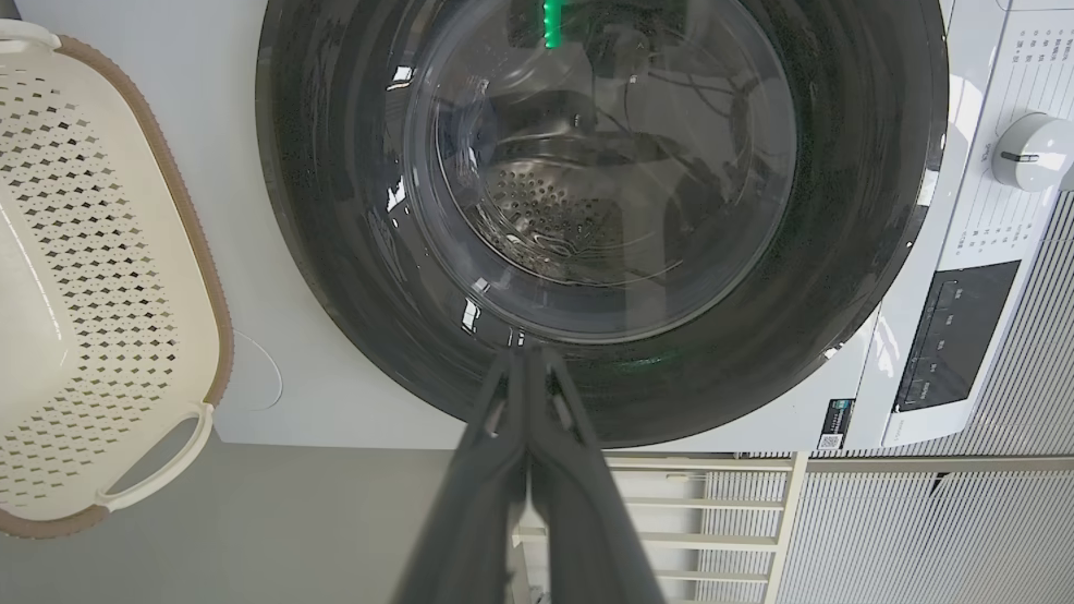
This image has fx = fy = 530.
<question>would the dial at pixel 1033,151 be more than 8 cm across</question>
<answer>No</answer>
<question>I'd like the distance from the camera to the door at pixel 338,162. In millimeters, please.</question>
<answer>364 mm</answer>
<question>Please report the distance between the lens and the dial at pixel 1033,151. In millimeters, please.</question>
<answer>327 mm</answer>
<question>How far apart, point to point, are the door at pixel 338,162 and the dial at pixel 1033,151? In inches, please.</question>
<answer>17.9 in</answer>
